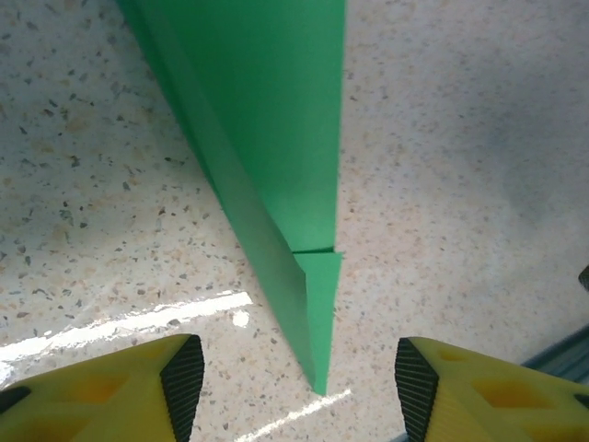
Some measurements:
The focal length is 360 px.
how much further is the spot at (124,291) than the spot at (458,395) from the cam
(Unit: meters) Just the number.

0.071

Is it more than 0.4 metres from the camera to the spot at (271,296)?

nope

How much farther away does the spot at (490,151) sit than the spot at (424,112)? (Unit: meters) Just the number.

0.042

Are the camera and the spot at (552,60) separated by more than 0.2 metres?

yep

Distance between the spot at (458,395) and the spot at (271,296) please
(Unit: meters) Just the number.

0.109

